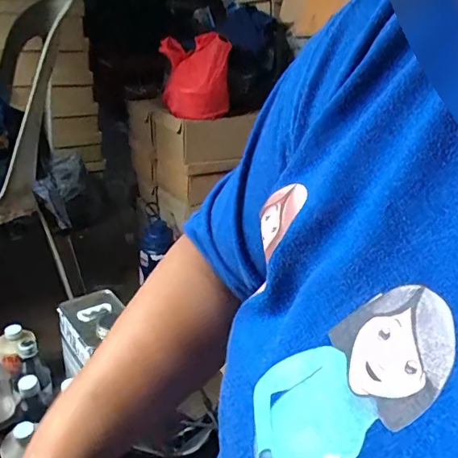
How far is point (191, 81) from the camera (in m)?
1.046
